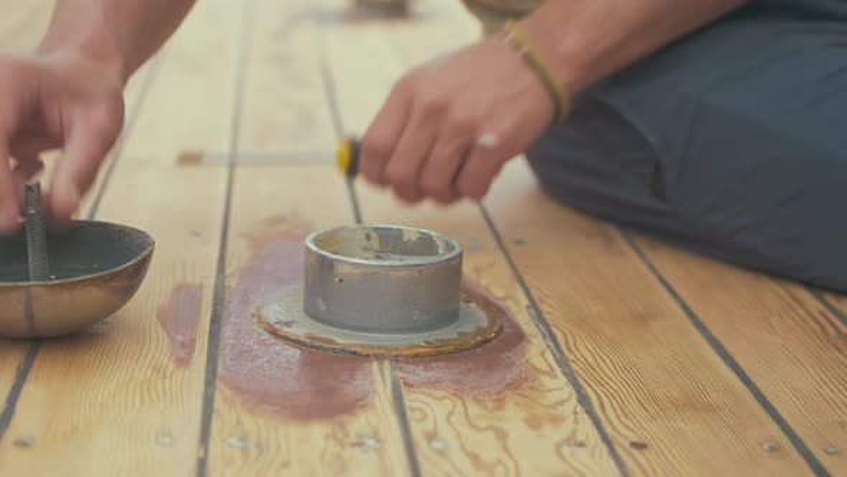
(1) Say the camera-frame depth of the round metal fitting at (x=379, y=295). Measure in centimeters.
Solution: Maybe 108.7 centimeters.
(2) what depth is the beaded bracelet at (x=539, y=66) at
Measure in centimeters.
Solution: That's 116.9 centimeters.
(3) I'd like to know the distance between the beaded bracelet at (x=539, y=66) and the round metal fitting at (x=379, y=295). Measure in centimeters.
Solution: My estimate is 18.6 centimeters.
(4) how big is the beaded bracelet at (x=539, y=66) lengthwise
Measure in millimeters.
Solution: Around 66 millimeters, longest side.
